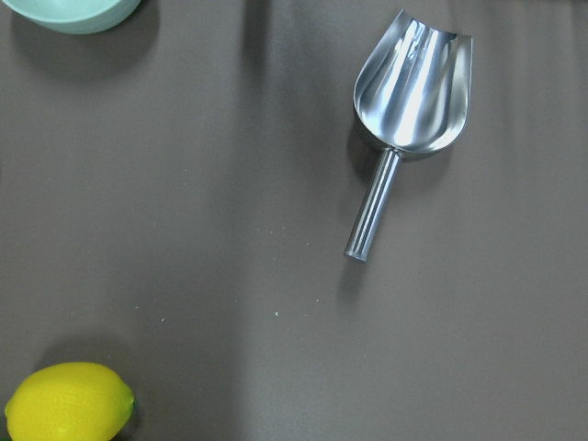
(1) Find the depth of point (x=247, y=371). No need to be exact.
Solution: 359 millimetres
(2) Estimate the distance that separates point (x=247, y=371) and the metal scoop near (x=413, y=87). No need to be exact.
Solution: 283 millimetres
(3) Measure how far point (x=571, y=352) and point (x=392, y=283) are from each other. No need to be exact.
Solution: 167 millimetres
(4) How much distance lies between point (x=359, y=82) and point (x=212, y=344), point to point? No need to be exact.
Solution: 252 millimetres
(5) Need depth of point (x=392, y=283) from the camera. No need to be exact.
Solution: 371 millimetres
